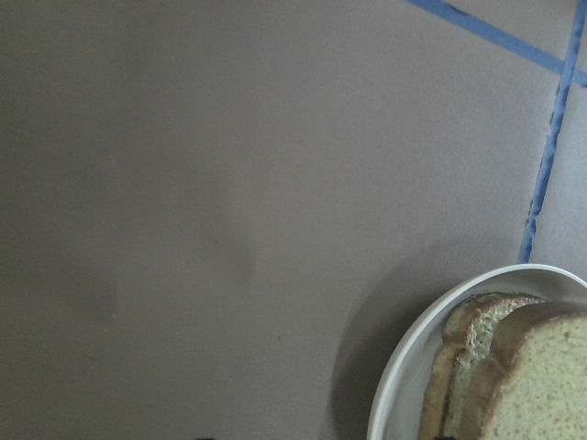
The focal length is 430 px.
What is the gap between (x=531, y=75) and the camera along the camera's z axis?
278 millimetres

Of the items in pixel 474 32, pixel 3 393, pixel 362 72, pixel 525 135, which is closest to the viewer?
pixel 3 393

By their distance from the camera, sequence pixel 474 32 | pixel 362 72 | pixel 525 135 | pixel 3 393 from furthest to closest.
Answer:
pixel 525 135 → pixel 474 32 → pixel 362 72 → pixel 3 393

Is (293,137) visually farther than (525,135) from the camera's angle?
No

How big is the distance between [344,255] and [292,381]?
0.077m

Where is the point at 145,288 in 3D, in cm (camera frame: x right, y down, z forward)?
(-7.3, 3.2, 21.0)

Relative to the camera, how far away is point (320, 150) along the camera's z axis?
23.4cm

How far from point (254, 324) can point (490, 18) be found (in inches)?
9.18

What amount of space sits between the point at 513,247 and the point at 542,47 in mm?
133

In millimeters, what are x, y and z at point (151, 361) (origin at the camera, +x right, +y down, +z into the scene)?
(-71, 70, 214)

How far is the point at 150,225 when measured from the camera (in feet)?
0.684

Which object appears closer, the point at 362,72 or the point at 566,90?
the point at 362,72

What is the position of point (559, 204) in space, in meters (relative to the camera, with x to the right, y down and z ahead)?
(0.185, -0.012, 0.296)

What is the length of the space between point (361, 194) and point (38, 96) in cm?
16.7

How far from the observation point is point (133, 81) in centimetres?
20.0

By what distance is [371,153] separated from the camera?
24.4 centimetres

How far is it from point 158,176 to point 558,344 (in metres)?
0.219

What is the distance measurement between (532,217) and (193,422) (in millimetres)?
249

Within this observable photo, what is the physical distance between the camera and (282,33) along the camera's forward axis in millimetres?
221

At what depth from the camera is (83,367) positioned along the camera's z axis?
0.669ft

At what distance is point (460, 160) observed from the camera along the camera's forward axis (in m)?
0.265

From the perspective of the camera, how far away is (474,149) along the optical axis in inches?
10.55

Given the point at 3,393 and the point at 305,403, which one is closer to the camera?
the point at 3,393
